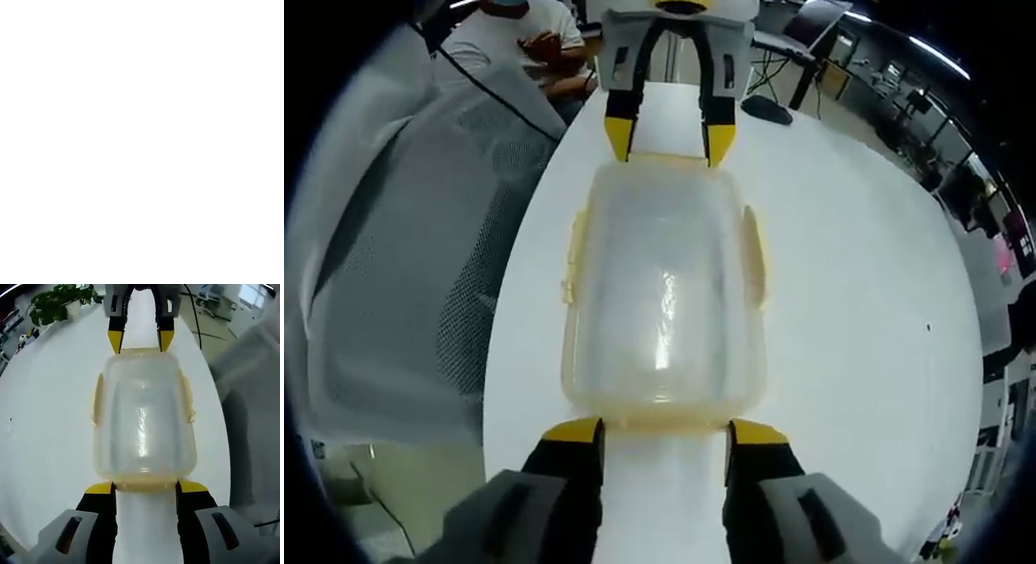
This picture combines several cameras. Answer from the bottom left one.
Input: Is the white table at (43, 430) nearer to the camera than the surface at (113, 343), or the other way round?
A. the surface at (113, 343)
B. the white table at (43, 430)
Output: A. the surface at (113, 343)
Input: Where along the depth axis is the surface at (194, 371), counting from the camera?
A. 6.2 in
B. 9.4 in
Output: B. 9.4 in
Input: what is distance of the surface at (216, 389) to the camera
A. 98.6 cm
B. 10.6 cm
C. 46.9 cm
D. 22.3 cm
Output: D. 22.3 cm
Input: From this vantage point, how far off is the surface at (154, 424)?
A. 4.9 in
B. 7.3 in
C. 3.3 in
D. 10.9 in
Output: B. 7.3 in
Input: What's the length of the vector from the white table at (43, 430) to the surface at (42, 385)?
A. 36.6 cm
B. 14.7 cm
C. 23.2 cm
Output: B. 14.7 cm
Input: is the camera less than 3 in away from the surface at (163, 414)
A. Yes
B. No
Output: B. No
